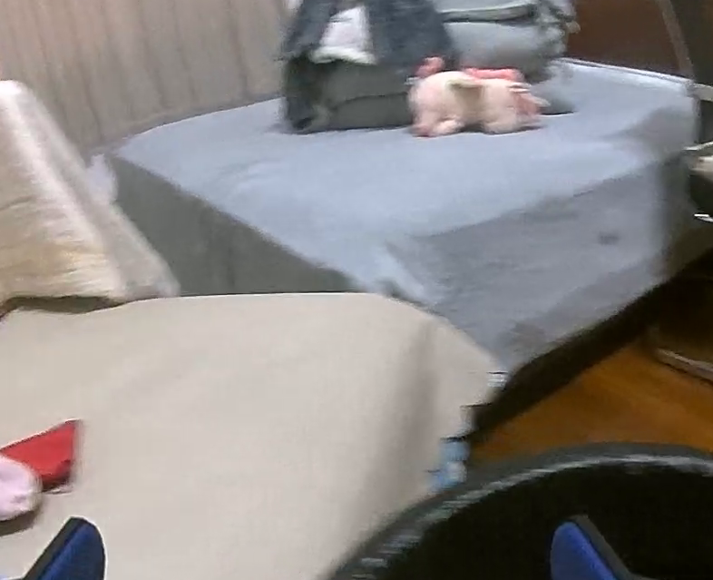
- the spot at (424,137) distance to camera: 127.4 centimeters
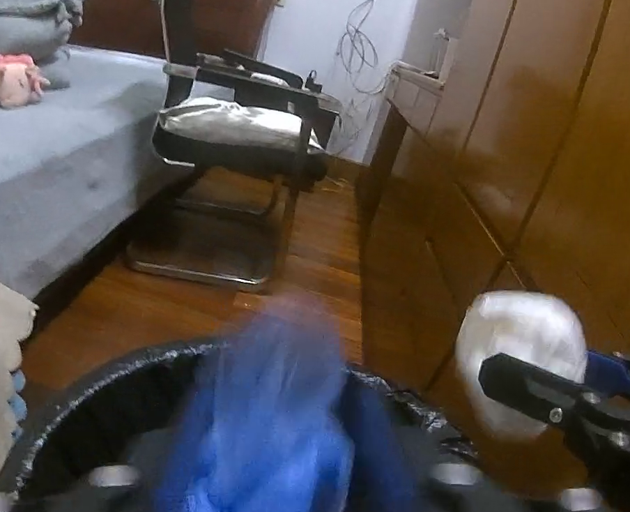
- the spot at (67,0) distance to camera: 104.0 centimeters
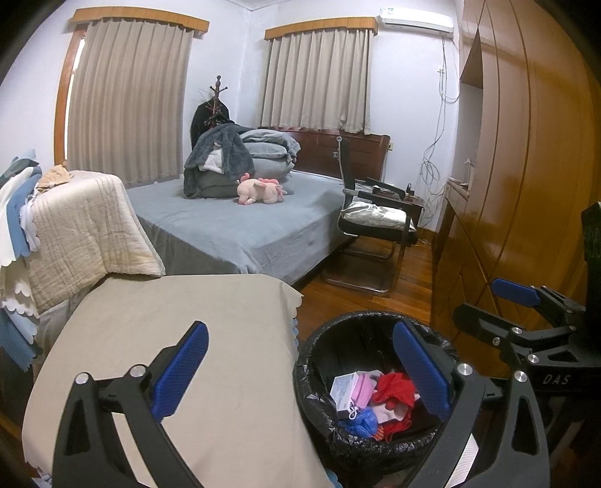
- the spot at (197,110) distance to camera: 228.9 centimeters
